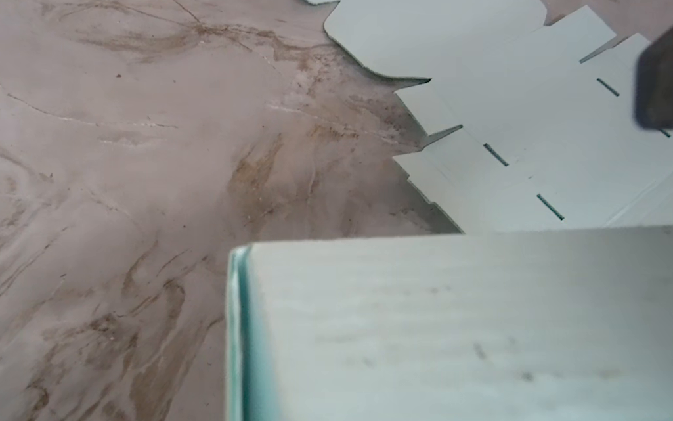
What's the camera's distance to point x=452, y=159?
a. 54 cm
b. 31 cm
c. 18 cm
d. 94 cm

b

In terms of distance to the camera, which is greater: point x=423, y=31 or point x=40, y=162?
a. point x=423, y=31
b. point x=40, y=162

a

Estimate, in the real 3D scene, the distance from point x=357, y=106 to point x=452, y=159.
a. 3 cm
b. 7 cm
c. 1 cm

b

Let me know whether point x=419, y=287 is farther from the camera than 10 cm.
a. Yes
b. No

b

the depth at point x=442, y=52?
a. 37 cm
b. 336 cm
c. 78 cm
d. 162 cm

a

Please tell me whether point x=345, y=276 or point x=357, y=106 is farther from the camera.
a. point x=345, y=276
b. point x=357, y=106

b

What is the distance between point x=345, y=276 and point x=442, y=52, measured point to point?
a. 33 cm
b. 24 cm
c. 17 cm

a

